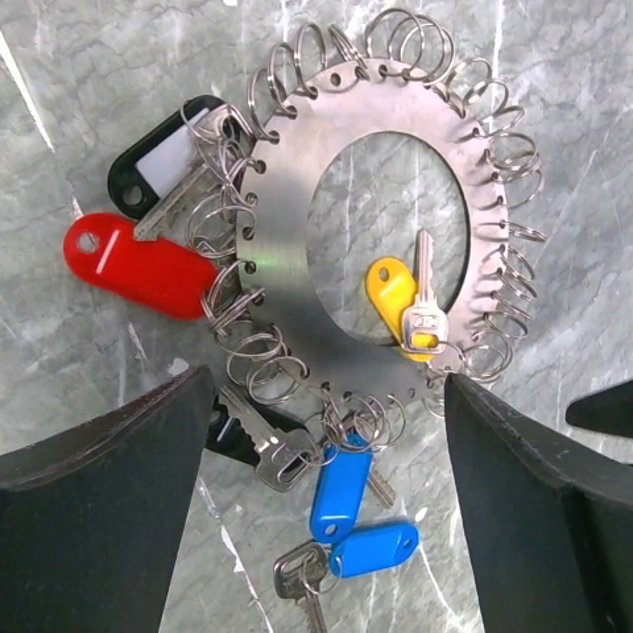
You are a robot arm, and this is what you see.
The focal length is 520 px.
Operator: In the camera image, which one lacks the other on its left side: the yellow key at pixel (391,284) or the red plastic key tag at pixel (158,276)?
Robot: The red plastic key tag.
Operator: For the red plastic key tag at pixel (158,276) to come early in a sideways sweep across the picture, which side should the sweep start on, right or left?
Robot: Left.
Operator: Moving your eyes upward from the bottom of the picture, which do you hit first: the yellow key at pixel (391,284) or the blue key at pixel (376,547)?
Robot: The blue key.
